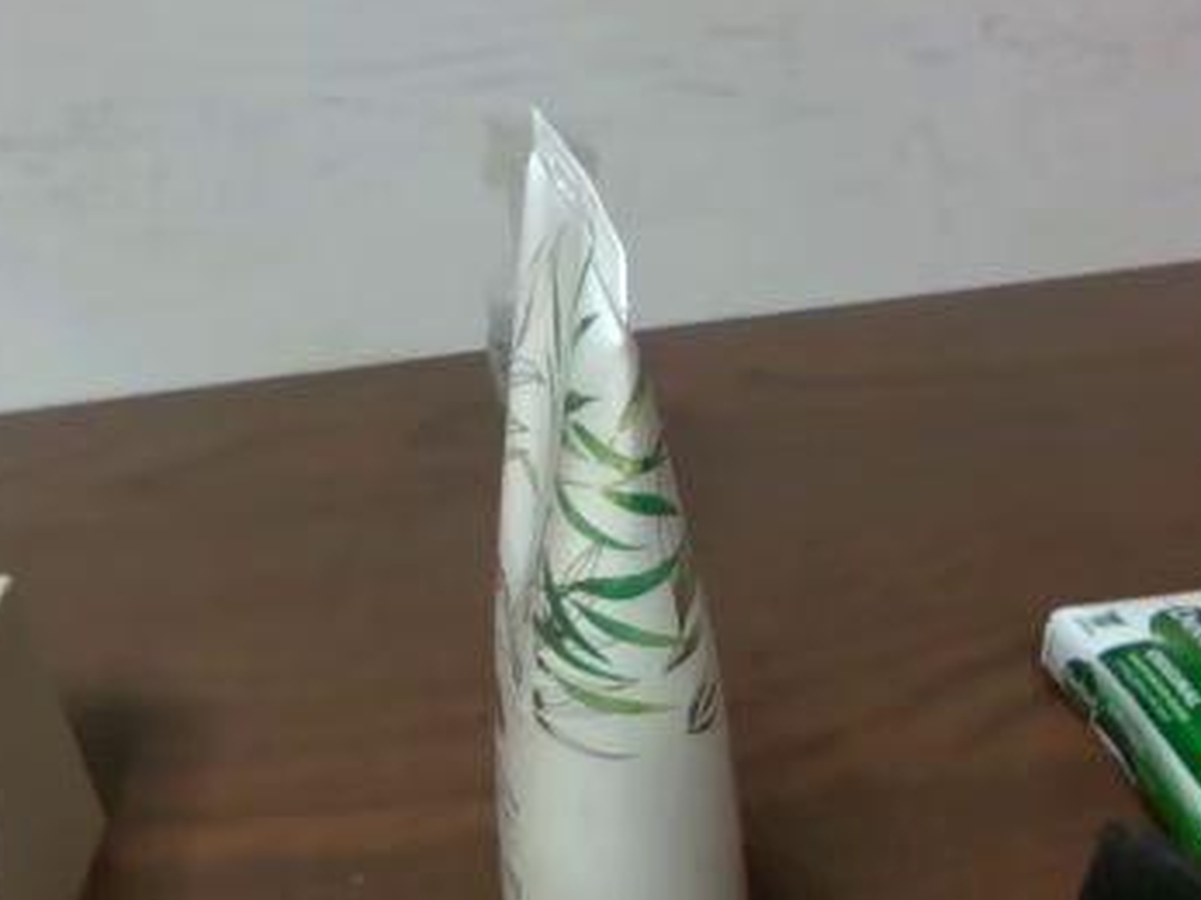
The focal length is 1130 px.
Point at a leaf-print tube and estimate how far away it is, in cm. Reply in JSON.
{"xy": [617, 825], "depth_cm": 17.9}
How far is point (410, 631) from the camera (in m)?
0.405
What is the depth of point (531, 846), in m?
0.188
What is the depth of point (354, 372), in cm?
60.6
